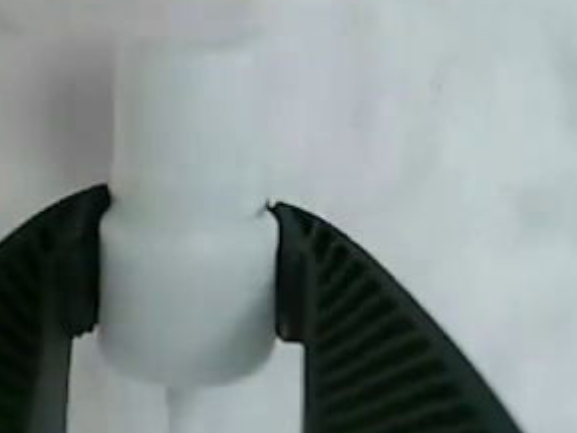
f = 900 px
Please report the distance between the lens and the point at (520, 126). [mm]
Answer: Approx. 139 mm
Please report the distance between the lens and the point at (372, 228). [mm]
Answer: Approx. 145 mm
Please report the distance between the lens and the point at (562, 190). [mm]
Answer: Approx. 143 mm
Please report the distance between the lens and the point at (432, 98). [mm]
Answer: Approx. 138 mm
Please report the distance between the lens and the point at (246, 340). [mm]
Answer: Approx. 126 mm
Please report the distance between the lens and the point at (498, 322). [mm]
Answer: Approx. 152 mm
